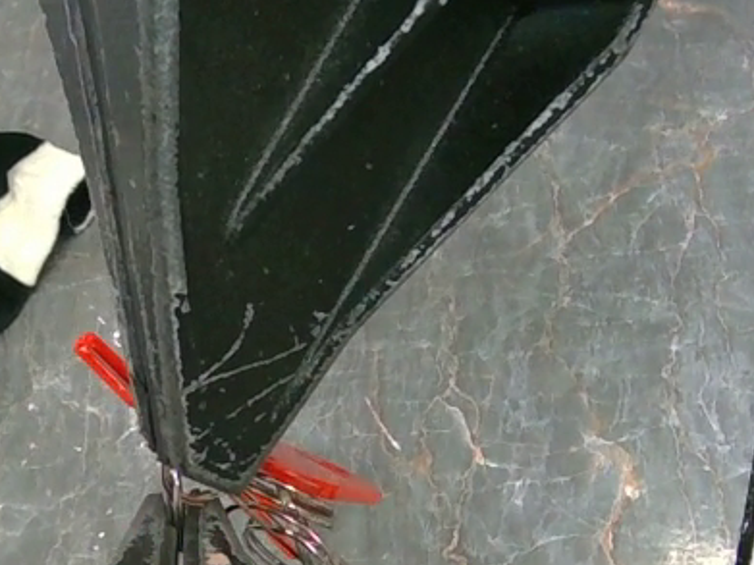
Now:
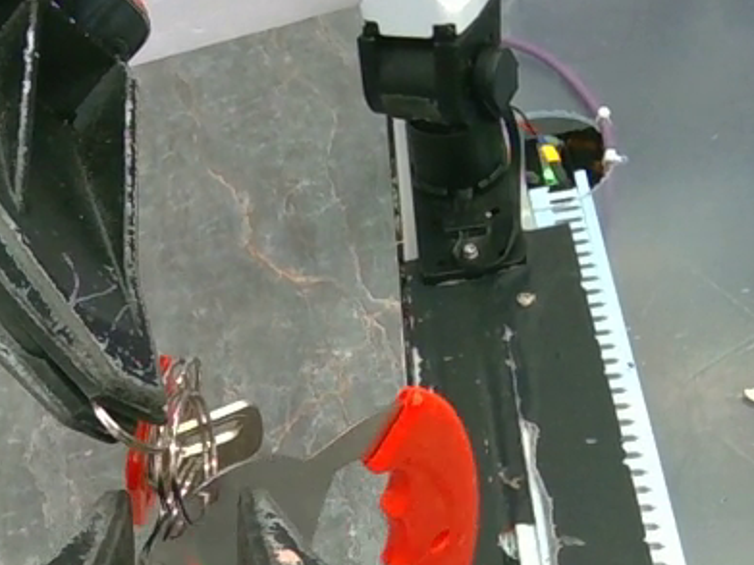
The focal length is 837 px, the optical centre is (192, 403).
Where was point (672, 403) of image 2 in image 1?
out of view
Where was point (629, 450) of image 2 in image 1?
out of view
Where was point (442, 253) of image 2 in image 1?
out of view
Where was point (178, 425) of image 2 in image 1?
moved
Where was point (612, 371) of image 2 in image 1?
out of view
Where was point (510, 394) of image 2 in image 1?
out of view
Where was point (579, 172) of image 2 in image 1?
out of view
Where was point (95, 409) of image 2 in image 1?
moved
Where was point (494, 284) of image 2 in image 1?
out of view
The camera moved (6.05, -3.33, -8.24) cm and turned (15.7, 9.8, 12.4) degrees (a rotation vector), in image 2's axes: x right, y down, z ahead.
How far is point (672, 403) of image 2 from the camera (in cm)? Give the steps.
In image 1: out of view, so can't triangulate
Estimated depth ≈ 46.9 cm
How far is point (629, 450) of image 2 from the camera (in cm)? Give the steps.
In image 1: out of view, so can't triangulate
Estimated depth ≈ 46.3 cm
